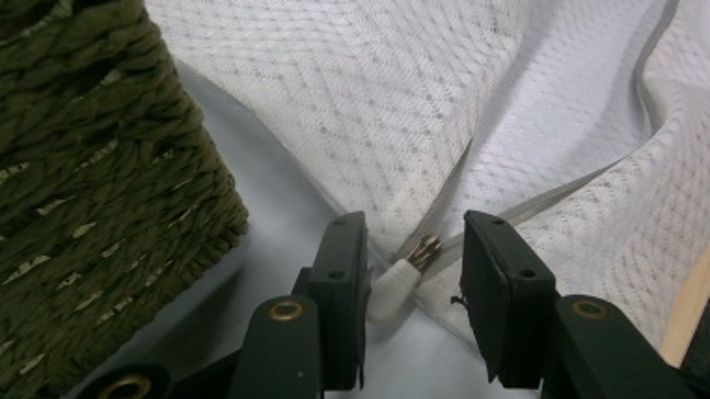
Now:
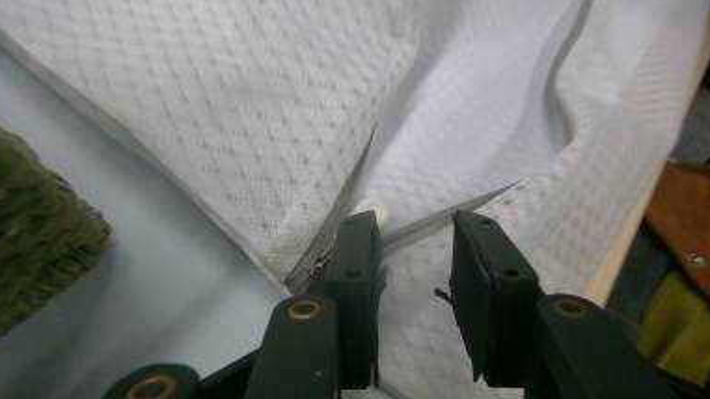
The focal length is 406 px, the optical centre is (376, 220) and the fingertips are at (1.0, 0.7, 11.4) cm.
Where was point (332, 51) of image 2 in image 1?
[439, 45]
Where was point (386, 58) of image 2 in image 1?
[488, 52]
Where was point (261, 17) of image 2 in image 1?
[374, 13]
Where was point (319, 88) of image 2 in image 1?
[428, 80]
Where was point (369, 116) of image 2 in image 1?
[473, 108]
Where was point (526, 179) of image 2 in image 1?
[620, 163]
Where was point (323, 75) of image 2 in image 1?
[431, 68]
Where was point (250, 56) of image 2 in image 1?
[365, 48]
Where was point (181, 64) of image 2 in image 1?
[301, 55]
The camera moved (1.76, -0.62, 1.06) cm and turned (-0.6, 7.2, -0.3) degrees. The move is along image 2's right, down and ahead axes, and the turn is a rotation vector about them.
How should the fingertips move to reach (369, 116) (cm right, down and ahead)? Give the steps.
Match in image 1: (473, 108)
Lens distortion: small
With the camera's turn undone = (473, 108) rotated by (0.6, -7.2, 0.3) degrees = (421, 106)
Shift in x = 421 − 369 = 52 px
Pixels from centre = 421 − 376 = 45 px
Depth = (focal length × move right − pixels from centre × move ahead) / shift = (406 × 1.76 − 45 × 1.06) / 52 = (714.56 − 47.7) / 52 = 666.86 / 52 = 12.8 cm
Right of the camera = (x − centre x) × depth / focal length = (369 − 376) × 12.8 / 406 = -0.2 cm
Down from the camera = (y − centre y) × depth / focal length = (116 − 220) × 12.8 / 406 = -3.3 cm
Offset = (right, down, depth) − fingertips = (-0.2, -3.3, 12.8) − (1.0, 0.7, 11.4) = (-1.2, -4.0, 1.4) cm
Between the fingers? no
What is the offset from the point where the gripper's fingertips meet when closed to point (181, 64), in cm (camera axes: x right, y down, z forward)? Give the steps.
Match in image 1: (301, 55)
Lens distortion: small
With the camera's turn undone = (301, 55) rotated by (0.6, -7.2, 0.3) degrees = (247, 44)
Shift in x = 247 − 181 = 66 px
Pixels from centre = 247 − 376 = -129 px
Depth = (focal length × move right − pixels from centre × move ahead) / shift = (406 × 1.76 − (-129) × 1.06) / 66 = (714.56 − (-136.74)) / 66 = 851.3 / 66 = 12.9 cm
Right of the camera = (x − centre x) × depth / focal length = (181 − 376) × 12.9 / 406 = -6.2 cm
Down from the camera = (y − centre y) × depth / focal length = (64 − 220) × 12.9 / 406 = -5.0 cm
Offset = (right, down, depth) − fingertips = (-6.2, -5.0, 12.9) − (1.0, 0.7, 11.4) = (-7.2, -5.7, 1.5) cm
Between the fingers? no
